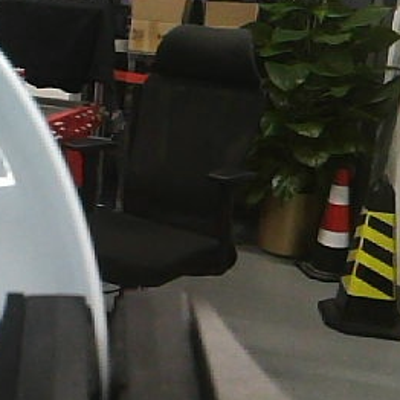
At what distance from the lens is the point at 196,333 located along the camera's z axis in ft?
0.338

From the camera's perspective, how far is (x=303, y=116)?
3216 millimetres

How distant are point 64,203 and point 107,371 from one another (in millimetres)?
41

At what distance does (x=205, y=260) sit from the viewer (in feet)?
7.356

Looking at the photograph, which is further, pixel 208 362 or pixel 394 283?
pixel 394 283

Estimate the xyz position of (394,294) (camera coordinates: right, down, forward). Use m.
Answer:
(0.678, 0.326, 2.845)

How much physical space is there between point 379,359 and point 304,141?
962mm

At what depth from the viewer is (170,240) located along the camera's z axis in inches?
89.77

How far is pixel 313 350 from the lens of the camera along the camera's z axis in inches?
104.06

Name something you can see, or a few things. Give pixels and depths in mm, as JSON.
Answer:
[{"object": "chair", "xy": [174, 162], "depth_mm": 2446}, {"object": "cone", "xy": [370, 269], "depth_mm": 2843}]

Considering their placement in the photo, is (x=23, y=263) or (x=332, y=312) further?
(x=332, y=312)

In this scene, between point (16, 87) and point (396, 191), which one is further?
point (396, 191)

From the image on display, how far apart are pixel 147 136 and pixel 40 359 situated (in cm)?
241.6

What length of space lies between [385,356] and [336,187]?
0.818 metres

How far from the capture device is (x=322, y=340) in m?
2.731

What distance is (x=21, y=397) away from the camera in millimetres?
87

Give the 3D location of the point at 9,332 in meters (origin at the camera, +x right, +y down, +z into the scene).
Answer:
(-0.025, 0.017, 0.098)

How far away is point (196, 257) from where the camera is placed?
2.203m
